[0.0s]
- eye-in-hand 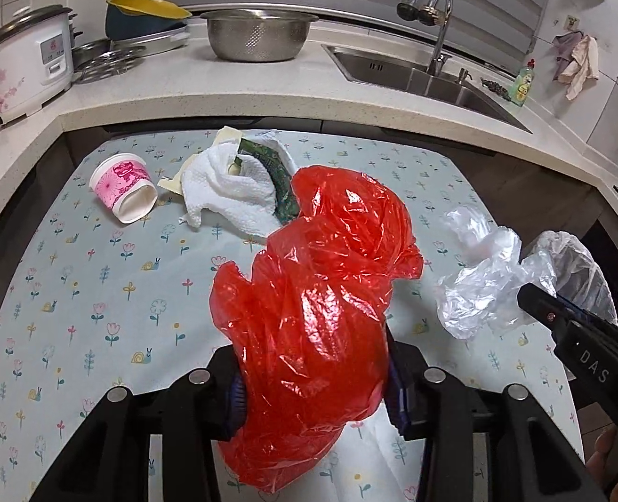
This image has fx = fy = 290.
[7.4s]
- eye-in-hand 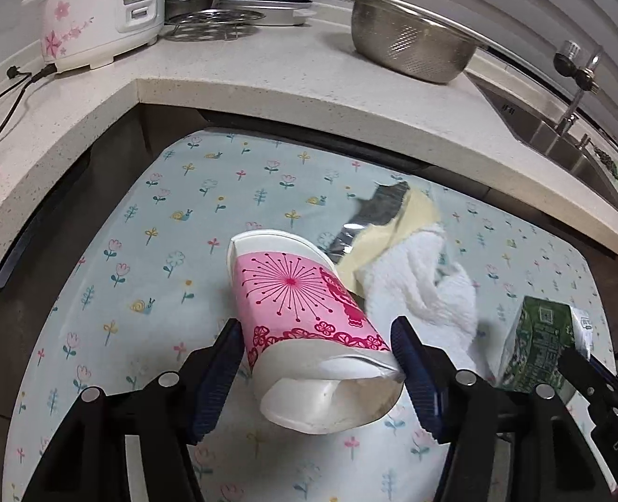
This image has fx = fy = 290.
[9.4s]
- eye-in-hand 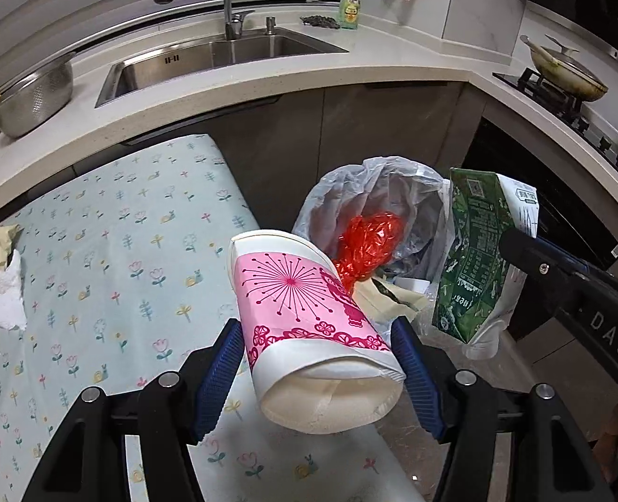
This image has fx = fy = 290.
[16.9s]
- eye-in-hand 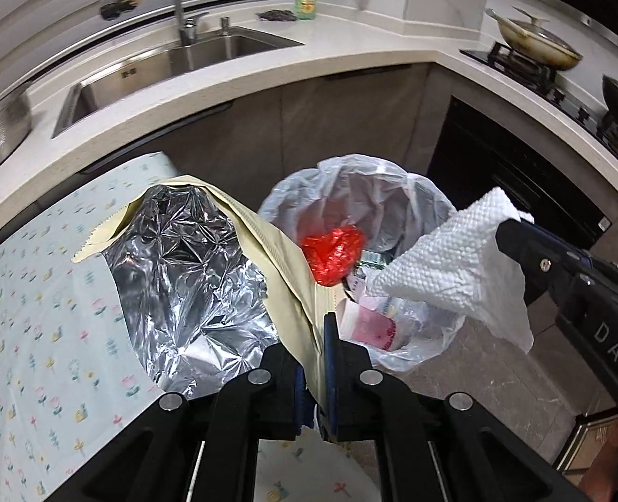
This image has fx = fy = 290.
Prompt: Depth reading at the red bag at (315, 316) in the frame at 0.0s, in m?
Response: roughly 0.091 m

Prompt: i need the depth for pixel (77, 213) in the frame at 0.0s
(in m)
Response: roughly 0.298 m

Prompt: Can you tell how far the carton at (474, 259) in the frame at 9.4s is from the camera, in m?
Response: roughly 0.162 m

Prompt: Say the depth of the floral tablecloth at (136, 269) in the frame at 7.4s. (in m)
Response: roughly 0.216 m

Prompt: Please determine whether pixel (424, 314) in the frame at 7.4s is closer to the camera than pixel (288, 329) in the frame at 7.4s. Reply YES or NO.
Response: NO

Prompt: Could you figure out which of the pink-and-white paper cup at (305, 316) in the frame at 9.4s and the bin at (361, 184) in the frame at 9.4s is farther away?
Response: the bin

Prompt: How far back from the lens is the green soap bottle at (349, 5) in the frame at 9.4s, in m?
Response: roughly 0.732 m

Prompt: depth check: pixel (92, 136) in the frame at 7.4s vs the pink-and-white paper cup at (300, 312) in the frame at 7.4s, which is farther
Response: pixel (92, 136) in the frame at 7.4s

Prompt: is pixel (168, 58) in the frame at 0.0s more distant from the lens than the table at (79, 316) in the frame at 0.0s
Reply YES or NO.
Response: YES

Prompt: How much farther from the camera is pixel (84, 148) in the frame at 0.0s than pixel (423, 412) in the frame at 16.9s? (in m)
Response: 0.347 m

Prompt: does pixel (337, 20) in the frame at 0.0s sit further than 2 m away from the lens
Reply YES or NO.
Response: NO

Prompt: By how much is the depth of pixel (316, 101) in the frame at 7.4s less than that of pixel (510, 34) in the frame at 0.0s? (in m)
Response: 0.454 m

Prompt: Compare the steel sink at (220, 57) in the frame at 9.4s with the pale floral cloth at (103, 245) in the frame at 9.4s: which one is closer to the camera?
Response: the pale floral cloth

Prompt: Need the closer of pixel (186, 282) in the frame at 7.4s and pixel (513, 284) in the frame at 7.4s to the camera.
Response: pixel (186, 282) in the frame at 7.4s

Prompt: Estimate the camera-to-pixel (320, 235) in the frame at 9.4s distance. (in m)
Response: roughly 0.383 m

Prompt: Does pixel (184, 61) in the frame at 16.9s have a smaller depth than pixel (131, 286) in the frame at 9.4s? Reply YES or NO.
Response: NO

